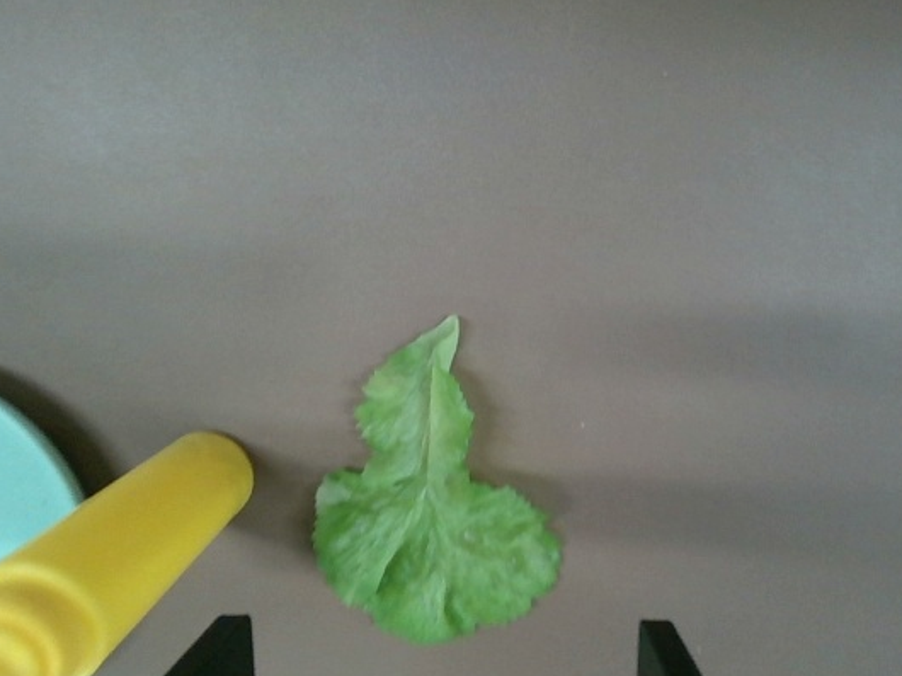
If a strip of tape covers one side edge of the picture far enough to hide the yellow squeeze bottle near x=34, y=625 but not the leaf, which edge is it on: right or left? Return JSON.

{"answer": "left"}

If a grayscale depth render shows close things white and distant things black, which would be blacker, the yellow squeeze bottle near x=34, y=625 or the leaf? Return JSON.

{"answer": "the leaf"}

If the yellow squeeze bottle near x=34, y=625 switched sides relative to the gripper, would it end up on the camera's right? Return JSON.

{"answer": "yes"}

